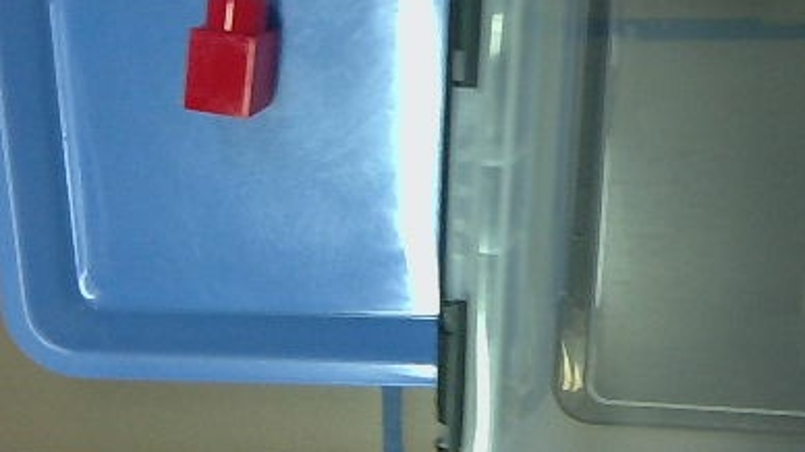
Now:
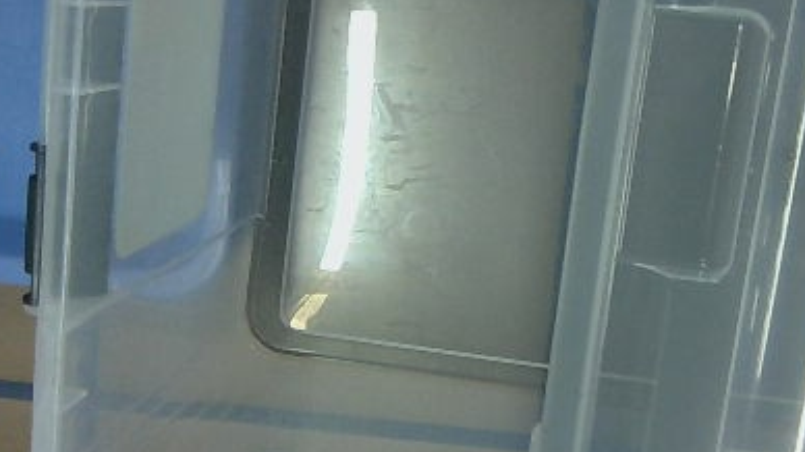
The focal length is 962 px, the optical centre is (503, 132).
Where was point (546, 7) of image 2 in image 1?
out of view
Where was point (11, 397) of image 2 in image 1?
out of view
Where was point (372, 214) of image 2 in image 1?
[680, 283]
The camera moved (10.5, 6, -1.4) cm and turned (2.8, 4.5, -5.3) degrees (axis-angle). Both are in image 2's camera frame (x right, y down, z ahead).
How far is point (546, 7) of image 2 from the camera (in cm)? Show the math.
Same point in image 1: out of view, so can't triangulate
Depth ~ 45.5 cm
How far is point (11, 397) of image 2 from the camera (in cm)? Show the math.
Same point in image 1: out of view, so can't triangulate
Depth ~ 49.6 cm
